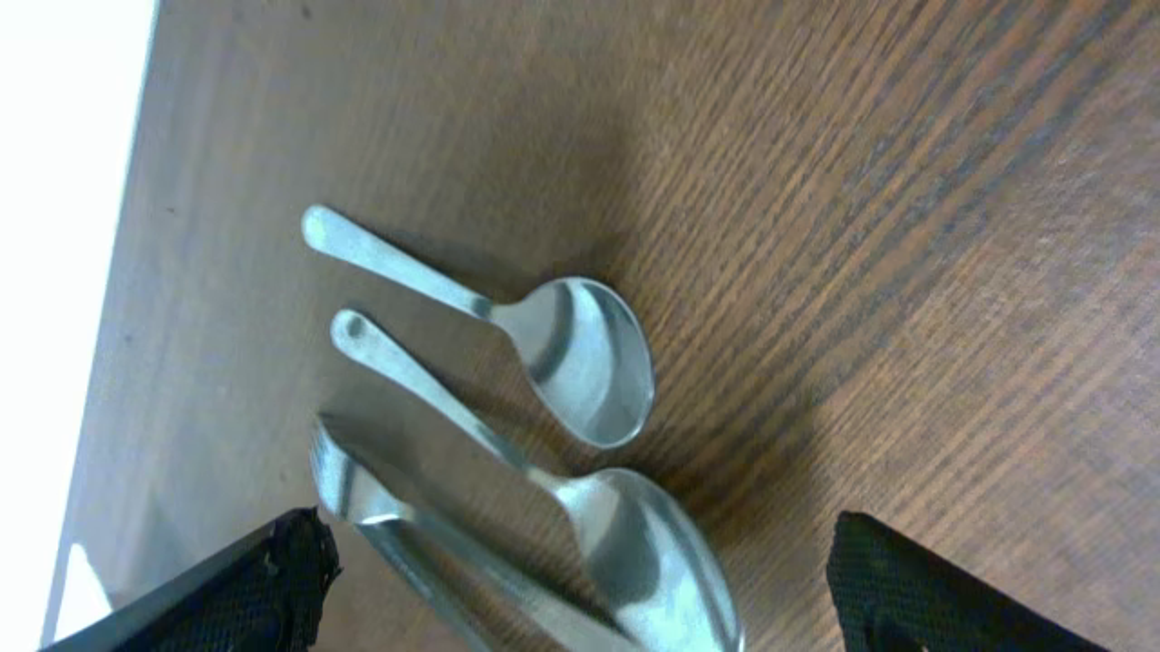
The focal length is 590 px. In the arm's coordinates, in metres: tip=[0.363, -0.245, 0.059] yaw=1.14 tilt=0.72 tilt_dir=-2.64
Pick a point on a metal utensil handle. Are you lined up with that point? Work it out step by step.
Metal utensil handle: at (359, 337)
Spot straight below the gripper: (728, 455)
Offset right in the image ~ -0.153 m
Offset up in the image ~ 0.024 m
Image right, in the arm's axes = (cos(yaw), sin(yaw)) = (cos(1.14), sin(1.14)) = (0.418, 0.909)
Image up, in the arm's axes = (-sin(yaw), cos(yaw)) = (-0.909, 0.418)
Move = offset right * image right + offset up * image up = -0.153 * (0.418, 0.909) + 0.024 * (-0.909, 0.418) = (-0.086, -0.129) m
Target = tip + move = (0.363, -0.245) + (-0.086, -0.129) = (0.277, -0.374) m
Distance to move = sqrt((-0.086)**2 + (-0.129)**2) = 0.155 m
Lined up (within 0.02 m)? 0.155 >= 0.02, so no
